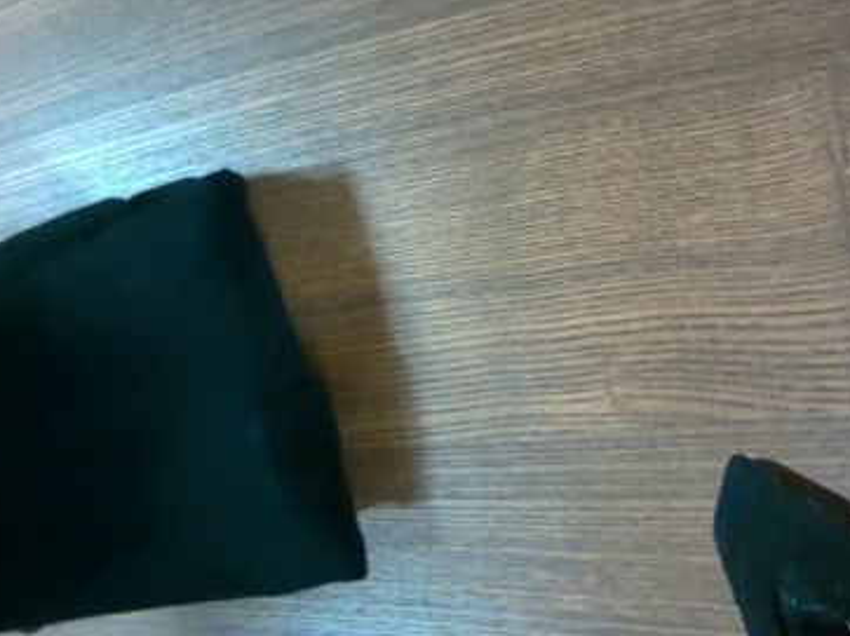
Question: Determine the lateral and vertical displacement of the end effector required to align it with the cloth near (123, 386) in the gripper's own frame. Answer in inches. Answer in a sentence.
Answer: The sideways and vertical offset from the gripper's axis to the cloth near (123, 386) is 3.5 inches to the left and 3.8 inches down.

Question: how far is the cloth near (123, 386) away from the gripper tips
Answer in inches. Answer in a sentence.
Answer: The gap between the jaw tips and the cloth is about 7.7 inches.

